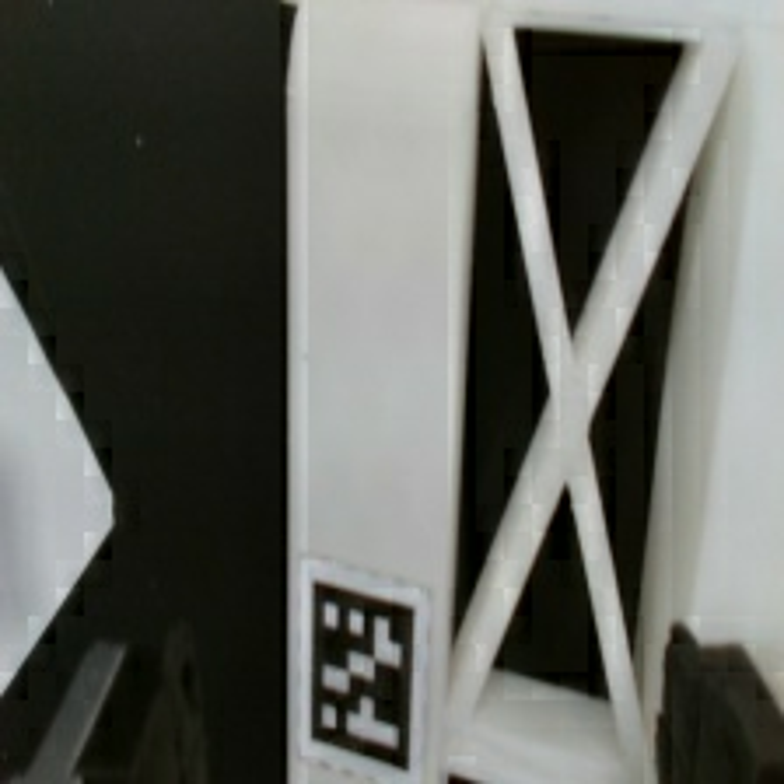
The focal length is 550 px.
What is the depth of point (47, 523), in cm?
15.5
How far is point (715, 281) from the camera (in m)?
0.090
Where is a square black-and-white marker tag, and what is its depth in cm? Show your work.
Position in the image: (362, 635)
Opposite edges: (302, 672), (425, 672)
Size in the image = 425 - 302 = 123 px
Physical size: about 2.5 cm
Distance = focal length * physical size / size in the image = 550 * 2.5 / 123 = 11.2 cm
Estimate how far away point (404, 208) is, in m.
0.090
